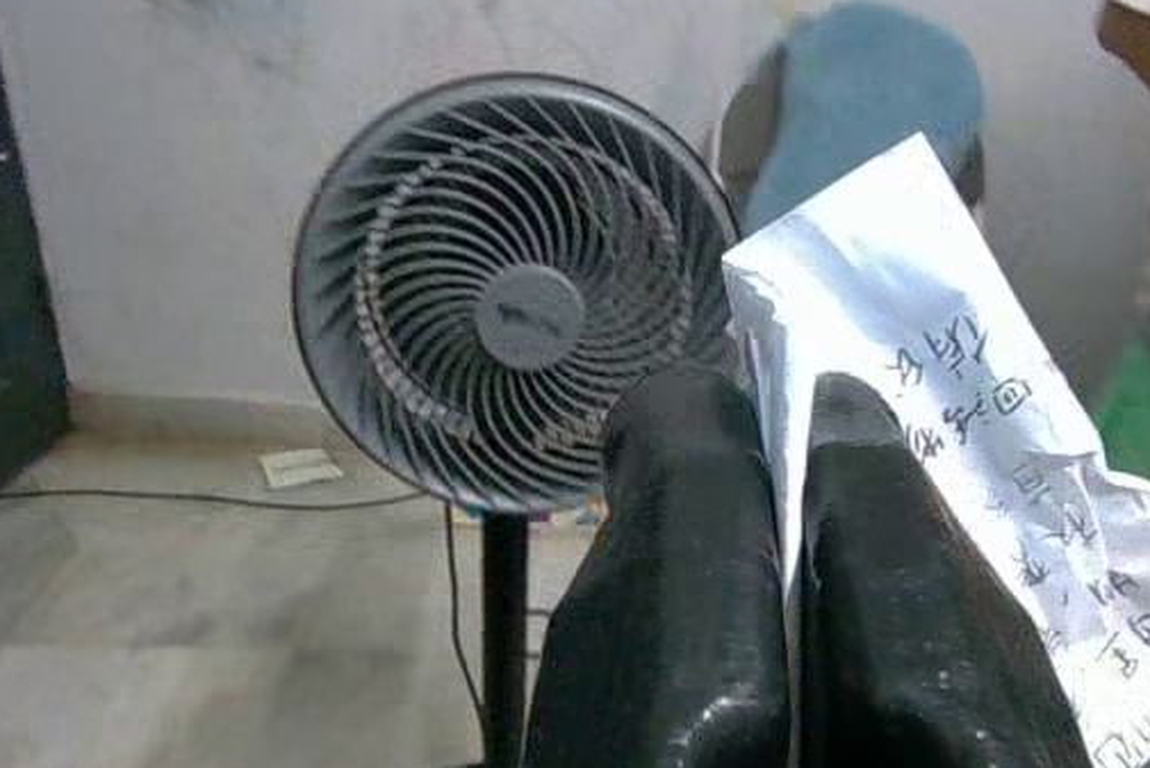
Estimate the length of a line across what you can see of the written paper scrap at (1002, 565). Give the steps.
Physical size: about 7.6 cm
Opposite edges: (754, 230), (1148, 761)
Apparent size = sqrt((1148 - 754)^2 + (761 - 230)^2) = 661 px
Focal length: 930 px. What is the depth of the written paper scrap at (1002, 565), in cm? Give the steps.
Depth = focal length * physical size / apparent size = 930 * 7.6 / 661 = 10.7 cm
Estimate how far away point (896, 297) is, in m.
0.10
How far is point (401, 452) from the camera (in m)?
0.54
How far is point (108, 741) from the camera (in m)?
0.97
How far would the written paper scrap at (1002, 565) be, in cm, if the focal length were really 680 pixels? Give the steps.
Depth = focal length * physical size / apparent size = 680 * 7.6 / 661 = 7.8 cm
